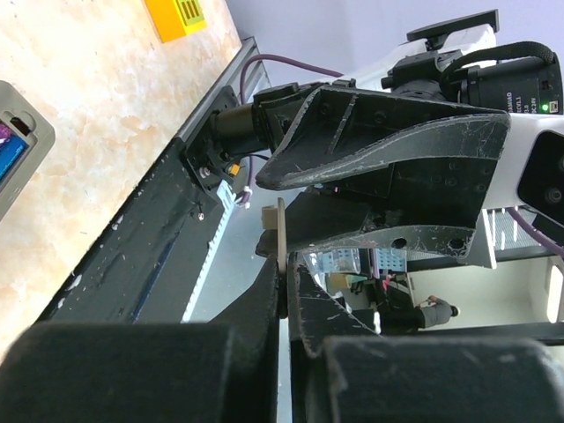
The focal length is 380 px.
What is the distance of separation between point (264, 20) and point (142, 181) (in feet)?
1.556

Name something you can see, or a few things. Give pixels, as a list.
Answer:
- thin grey cover (282,225)

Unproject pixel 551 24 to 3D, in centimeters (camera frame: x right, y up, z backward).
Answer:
(46.0, 32.0, -63.7)

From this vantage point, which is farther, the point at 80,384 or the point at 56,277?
the point at 56,277

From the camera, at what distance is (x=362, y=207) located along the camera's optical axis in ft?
0.705

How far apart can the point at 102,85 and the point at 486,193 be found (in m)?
0.307

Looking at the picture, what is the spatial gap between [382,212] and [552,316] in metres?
4.778

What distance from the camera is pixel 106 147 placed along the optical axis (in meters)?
0.318

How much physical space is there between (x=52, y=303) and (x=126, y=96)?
0.644ft

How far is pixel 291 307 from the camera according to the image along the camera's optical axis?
0.092 metres

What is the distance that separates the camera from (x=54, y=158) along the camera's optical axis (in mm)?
269

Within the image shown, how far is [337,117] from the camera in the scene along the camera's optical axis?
0.205 m

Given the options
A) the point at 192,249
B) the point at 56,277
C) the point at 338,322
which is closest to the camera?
the point at 338,322

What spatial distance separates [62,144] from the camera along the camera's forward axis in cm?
27.7

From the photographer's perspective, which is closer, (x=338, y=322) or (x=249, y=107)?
(x=338, y=322)

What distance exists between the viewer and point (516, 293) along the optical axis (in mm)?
4237

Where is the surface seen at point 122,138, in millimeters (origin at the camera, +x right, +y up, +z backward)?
(-142, 65, -339)

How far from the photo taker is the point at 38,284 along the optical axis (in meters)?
0.243
